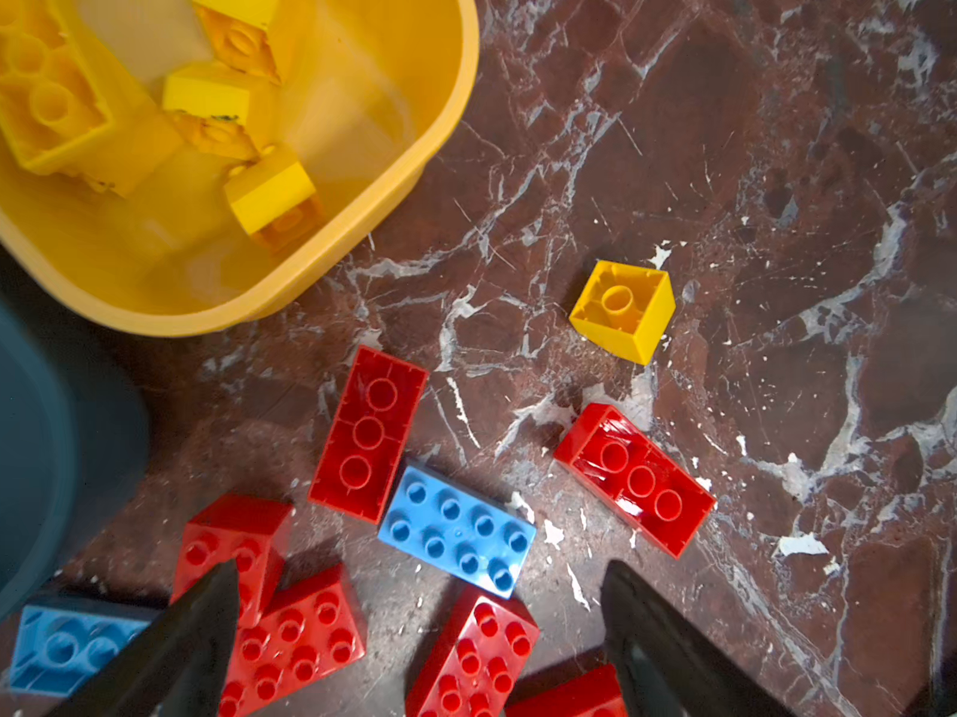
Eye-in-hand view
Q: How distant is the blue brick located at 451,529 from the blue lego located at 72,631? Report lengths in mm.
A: About 162 mm.
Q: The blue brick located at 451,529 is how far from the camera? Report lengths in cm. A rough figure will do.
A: About 17 cm.
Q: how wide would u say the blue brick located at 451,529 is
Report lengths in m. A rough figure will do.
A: About 0.03 m.
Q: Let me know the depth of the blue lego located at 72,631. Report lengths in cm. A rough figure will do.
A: About 17 cm.
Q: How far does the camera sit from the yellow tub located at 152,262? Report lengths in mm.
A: About 173 mm.
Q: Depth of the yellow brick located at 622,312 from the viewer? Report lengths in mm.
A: About 179 mm.
